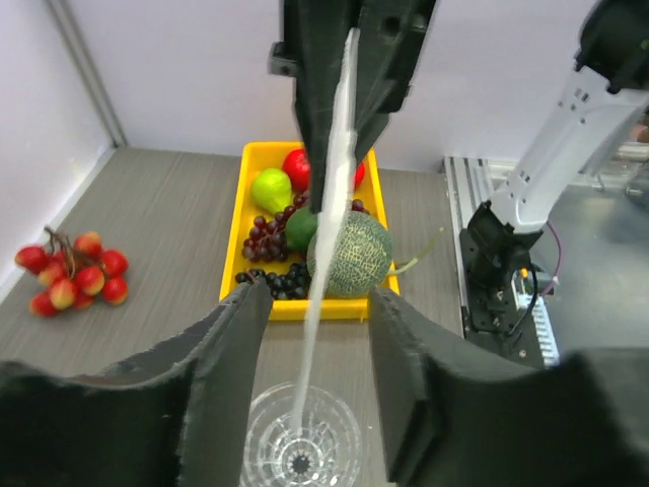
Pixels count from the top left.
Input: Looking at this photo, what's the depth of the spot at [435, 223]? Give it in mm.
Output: 724mm
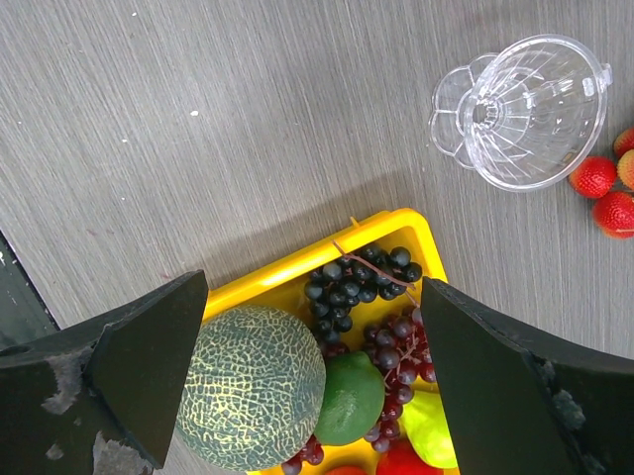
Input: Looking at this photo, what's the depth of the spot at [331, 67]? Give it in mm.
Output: 319mm
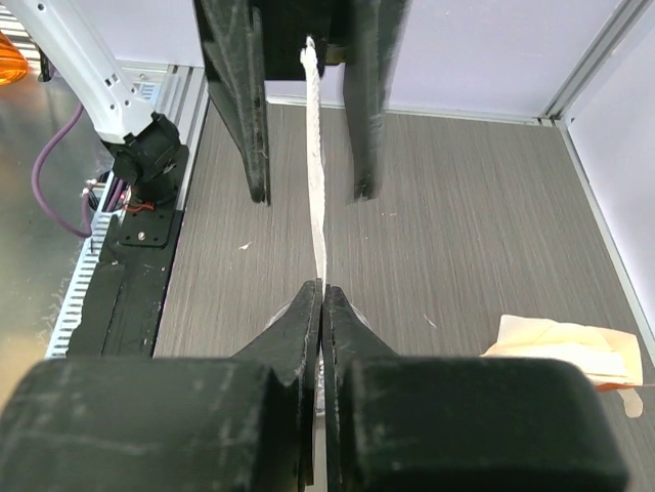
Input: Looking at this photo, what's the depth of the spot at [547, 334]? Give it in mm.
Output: 468mm
